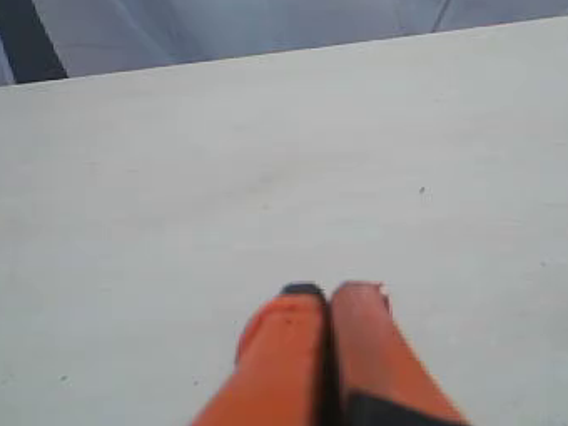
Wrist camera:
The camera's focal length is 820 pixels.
Operator: Depth comparison between pixel <401, 22> and pixel <147, 106>: which is farther? Answer in JSON.
Robot: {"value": "pixel <401, 22>"}
Operator: Please report how much more distance separates the camera from pixel <29, 218> than from pixel <146, 326>. I need it in millimeters. Answer in JSON.
Robot: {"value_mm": 101}
Operator: So how far away from us is pixel <127, 269> in this picture (millimeters)? Answer in JSON.
Robot: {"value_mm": 469}
Operator: Report the depth value at pixel <338, 236>. I need it in millimeters. Answer in JSON.
Robot: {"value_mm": 466}
Operator: how far away is pixel <249, 273> from the camera in this shot
I need it in millimeters. Answer in JSON.
Robot: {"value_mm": 450}
